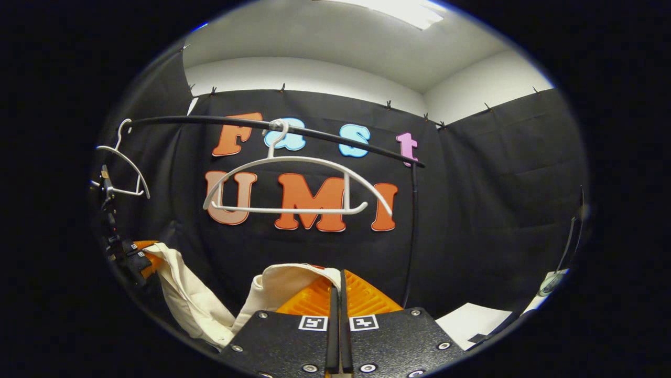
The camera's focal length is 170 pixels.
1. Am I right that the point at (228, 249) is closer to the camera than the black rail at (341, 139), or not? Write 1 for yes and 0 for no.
0
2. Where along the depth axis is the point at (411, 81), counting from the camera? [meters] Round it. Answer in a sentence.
Along the camera's viewing axis, the point at (411, 81) is 1.93 m out.
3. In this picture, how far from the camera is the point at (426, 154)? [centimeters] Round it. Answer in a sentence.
The estimated depth of the point at (426, 154) from the camera is 120 cm.
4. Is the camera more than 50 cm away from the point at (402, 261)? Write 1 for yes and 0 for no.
1
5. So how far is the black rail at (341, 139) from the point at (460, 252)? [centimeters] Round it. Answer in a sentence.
From the black rail at (341, 139) to the point at (460, 252) it is 125 cm.
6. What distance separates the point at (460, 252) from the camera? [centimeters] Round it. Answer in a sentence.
The point at (460, 252) sits 93 cm from the camera.
